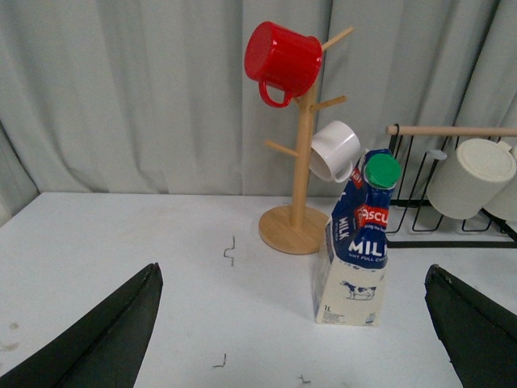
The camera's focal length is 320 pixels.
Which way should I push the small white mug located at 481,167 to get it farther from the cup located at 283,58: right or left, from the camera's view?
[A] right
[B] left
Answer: A
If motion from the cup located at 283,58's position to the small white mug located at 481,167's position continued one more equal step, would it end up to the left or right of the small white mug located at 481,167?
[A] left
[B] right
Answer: B
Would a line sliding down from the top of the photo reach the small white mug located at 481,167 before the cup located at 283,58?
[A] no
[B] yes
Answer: A
